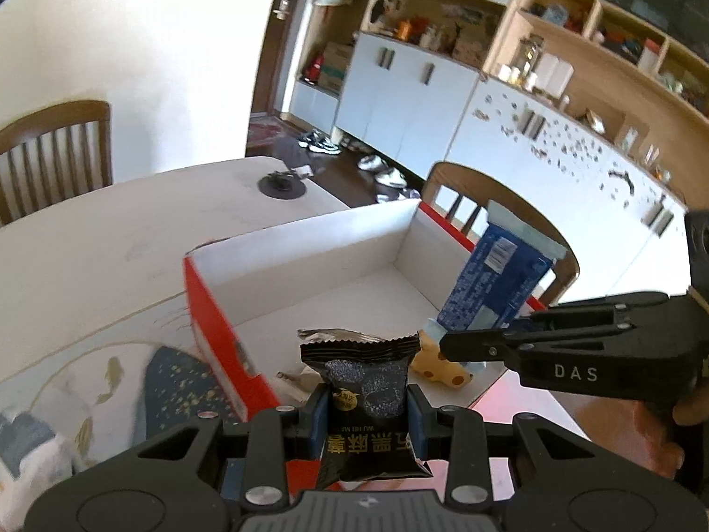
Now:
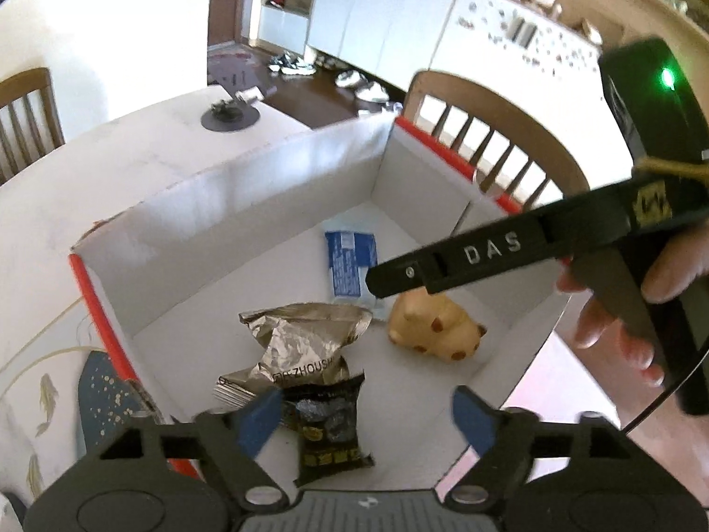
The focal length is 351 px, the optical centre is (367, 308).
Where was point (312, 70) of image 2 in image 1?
[337, 150]
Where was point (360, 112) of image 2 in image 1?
[379, 196]
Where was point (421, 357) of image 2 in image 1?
[429, 380]
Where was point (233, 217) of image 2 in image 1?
[296, 262]
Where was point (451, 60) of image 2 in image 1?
[466, 151]
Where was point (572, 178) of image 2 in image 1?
[563, 260]
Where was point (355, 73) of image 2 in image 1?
[377, 158]
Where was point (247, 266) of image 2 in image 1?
[298, 304]
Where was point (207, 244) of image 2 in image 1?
[276, 279]
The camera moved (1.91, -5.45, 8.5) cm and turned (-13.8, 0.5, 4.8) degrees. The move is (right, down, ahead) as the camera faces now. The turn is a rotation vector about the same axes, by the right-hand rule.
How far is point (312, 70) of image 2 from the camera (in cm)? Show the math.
Same point in image 1: (337, 150)
Lens distortion: too large to triangulate
Estimated depth: about 206.7 cm
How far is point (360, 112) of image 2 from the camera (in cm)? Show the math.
Same point in image 1: (379, 196)
Lens distortion: too large to triangulate
Estimated depth: about 189.9 cm
